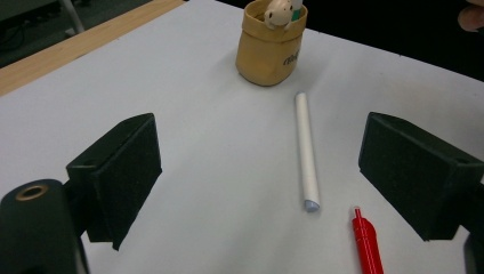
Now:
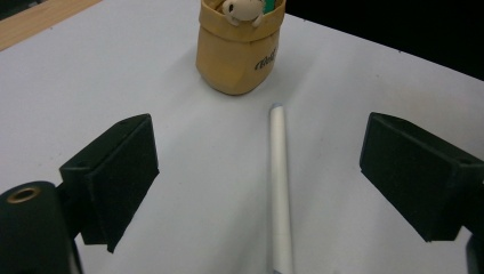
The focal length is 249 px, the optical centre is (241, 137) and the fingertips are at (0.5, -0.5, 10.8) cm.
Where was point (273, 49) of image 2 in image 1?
[297, 50]
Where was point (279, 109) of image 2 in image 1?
[302, 95]
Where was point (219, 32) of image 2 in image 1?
[259, 35]
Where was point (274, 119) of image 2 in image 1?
[299, 103]
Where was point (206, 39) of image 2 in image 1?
[246, 41]
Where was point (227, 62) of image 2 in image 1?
[263, 58]
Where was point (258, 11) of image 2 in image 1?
[289, 19]
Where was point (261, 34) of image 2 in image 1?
[290, 36]
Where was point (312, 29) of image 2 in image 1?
[325, 39]
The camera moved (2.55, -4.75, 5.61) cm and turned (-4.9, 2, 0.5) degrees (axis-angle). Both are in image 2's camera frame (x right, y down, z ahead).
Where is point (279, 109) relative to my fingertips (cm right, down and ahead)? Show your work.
In image 1: (302, 95)
Lens distortion: small
Corrected for the turn = (302, 95) rotated by (4.9, -2, -0.5) degrees = (293, 73)
Disparity in y = 73 - 109 = -36 px
Pixels from centre = 73 - 137 = -64 px
Depth = (focal length * move down - pixels from centre * move ahead) / disparity = (249 * (-4.75) - (-64) * 5.61) / (-36) = (-1182.75 - (-359.04)) / (-36) = -823.71 / (-36) = 22.9 cm
Right of the camera = (x - centre x) * depth / focal length = (279 - 241) * 22.9 / 249 = 3.5 cm
Down from the camera = (y - centre y) * depth / focal length = (109 - 137) * 22.9 / 249 = -2.6 cm
Offset = (right, down, depth) - fingertips = (3.5, -2.6, 22.9) - (0.5, -0.5, 10.8) = (3.0, -2.1, 12.1) cm
If I closed now, would that point be between the fingertips? no
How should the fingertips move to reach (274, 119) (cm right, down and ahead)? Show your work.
In image 1: (299, 103)
Lens distortion: small
Corrected for the turn = (299, 103) rotated by (4.9, -2, -0.5) degrees = (290, 81)
Disparity in y = 81 - 119 = -38 px
Pixels from centre = 81 - 137 = -56 px
Depth = (focal length * move down - pixels from centre * move ahead) / disparity = (249 * (-4.75) - (-56) * 5.61) / (-38) = (-1182.75 - (-314.16)) / (-38) = -868.59 / (-38) = 22.9 cm
Right of the camera = (x - centre x) * depth / focal length = (274 - 241) * 22.9 / 249 = 3.0 cm
Down from the camera = (y - centre y) * depth / focal length = (119 - 137) * 22.9 / 249 = -1.7 cm
Offset = (right, down, depth) - fingertips = (3.0, -1.7, 22.9) - (0.5, -0.5, 10.8) = (2.5, -1.2, 12.1) cm
If I closed now, would that point be between the fingertips? no
